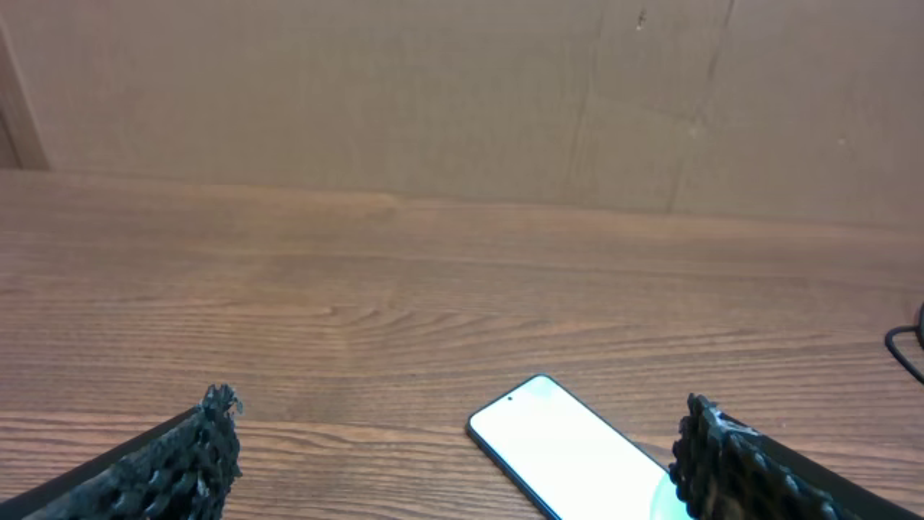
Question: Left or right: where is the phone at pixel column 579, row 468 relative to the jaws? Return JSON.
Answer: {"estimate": "right"}

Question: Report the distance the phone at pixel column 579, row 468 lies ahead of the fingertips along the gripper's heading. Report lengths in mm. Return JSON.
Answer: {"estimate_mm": 122}

